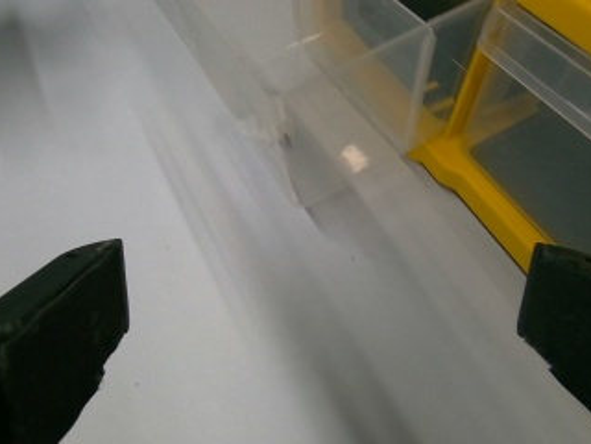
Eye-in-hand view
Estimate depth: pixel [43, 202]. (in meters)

0.249 meters or so.

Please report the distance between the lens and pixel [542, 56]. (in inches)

I'd estimate 5.5 inches.

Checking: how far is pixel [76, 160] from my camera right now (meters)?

Depth: 0.264 meters.

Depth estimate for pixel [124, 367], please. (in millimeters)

Somewhere near 197 millimeters.

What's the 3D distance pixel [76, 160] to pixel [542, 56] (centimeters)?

~26.4 centimeters

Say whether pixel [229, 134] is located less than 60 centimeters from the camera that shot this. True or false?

True.

